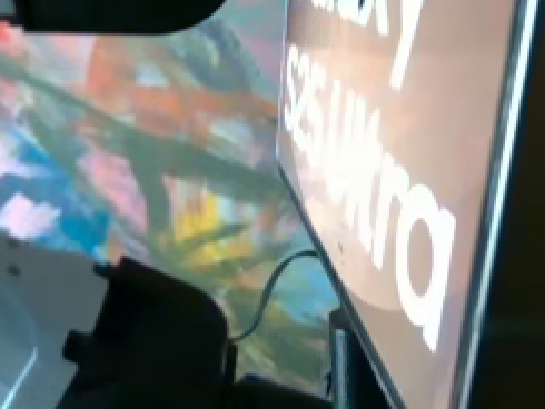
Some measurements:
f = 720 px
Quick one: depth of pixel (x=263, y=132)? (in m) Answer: 1.030 m
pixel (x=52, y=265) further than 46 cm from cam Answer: nope
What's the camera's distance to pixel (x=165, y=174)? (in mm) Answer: 1148 mm
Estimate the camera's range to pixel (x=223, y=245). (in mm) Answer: 1262 mm
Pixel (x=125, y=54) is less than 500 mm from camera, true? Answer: nope
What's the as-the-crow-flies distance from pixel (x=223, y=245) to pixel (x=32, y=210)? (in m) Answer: 0.336 m
